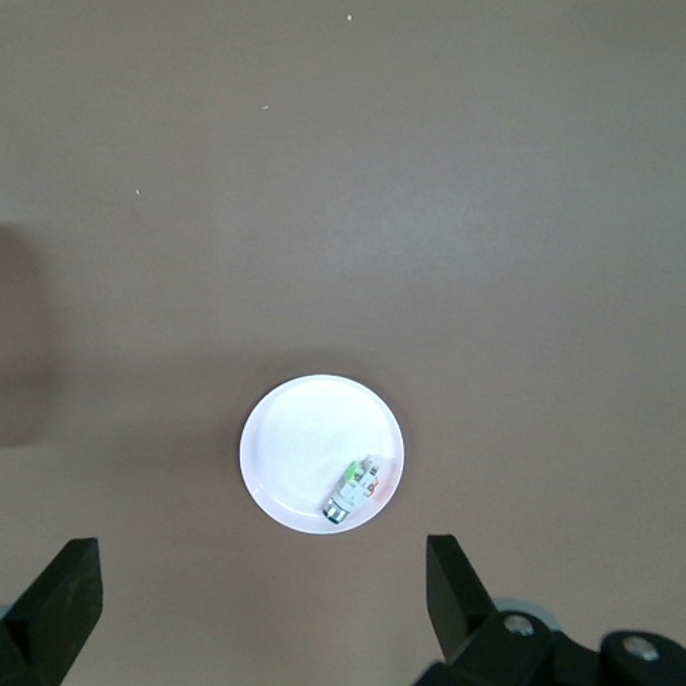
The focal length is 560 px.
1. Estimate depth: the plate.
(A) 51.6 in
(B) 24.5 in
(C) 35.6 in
(B) 24.5 in
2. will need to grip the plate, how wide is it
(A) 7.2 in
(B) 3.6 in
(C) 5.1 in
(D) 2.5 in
(A) 7.2 in
